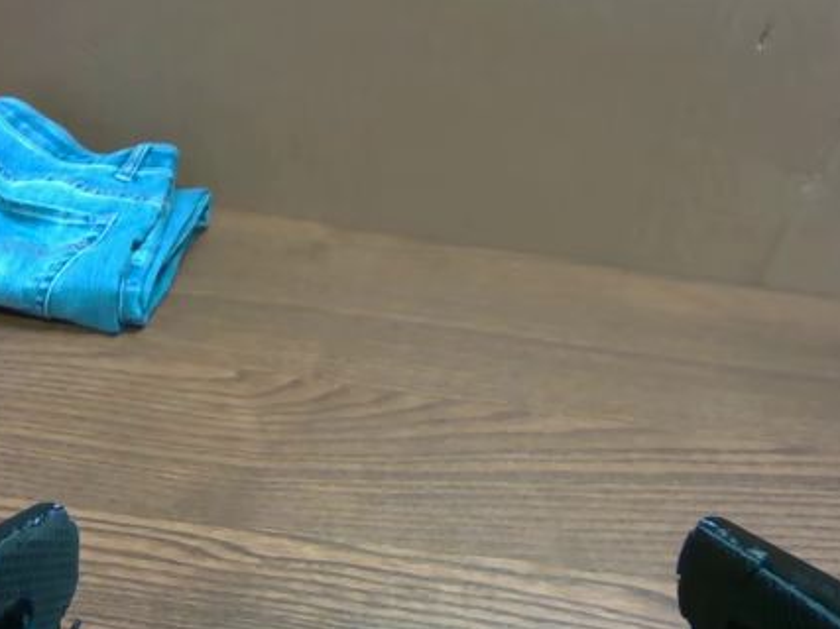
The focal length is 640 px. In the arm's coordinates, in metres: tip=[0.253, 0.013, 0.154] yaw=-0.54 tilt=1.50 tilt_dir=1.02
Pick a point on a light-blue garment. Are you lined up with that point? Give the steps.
Light-blue garment: at (38, 227)
Where the gripper would land if it went straight down: below the picture
Offset right in the picture ~ -0.225 m
Offset up in the picture ~ 0.349 m
Picture right, in the arm's axes = (cos(yaw), sin(yaw)) = (cos(-0.54), sin(-0.54)) = (0.858, -0.514)
Picture up, in the arm's axes = (-sin(yaw), cos(yaw)) = (0.514, 0.858)
Move = offset right * picture right + offset up * picture up = -0.225 * (0.858, -0.514) + 0.349 * (0.514, 0.858) = (-0.014, 0.415) m
New position = tip + move = (0.253, 0.013) + (-0.014, 0.415) = (0.239, 0.428) m
Length of the move = sqrt((-0.014)**2 + 0.415**2) = 0.415 m
Lined up (within 0.02 m)? 0.415 >= 0.02, so no
